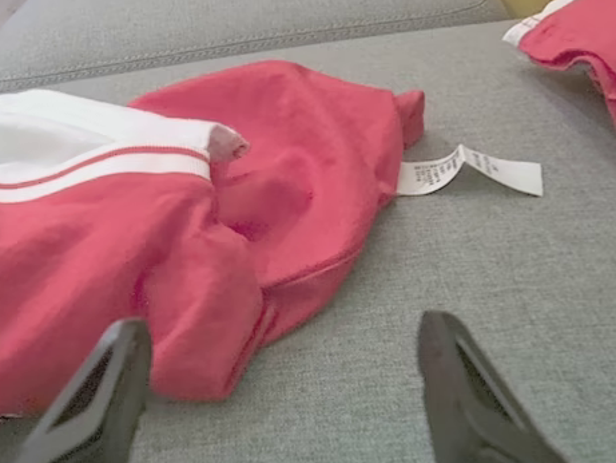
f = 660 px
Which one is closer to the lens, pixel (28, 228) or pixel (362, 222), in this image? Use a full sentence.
Checking pixel (28, 228) against pixel (362, 222), the one with less depth is pixel (28, 228).
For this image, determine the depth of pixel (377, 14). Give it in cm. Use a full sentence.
The z-distance from the camera to pixel (377, 14) is 64.9 centimetres.
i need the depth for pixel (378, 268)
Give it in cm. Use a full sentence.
Pixel (378, 268) lies at roughly 23.6 centimetres from the camera.
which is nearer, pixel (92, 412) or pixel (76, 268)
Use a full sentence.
In the comparison between pixel (92, 412) and pixel (76, 268), the closer to the camera is pixel (92, 412).
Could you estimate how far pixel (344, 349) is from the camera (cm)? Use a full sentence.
The image puts pixel (344, 349) at a depth of 20.8 centimetres.
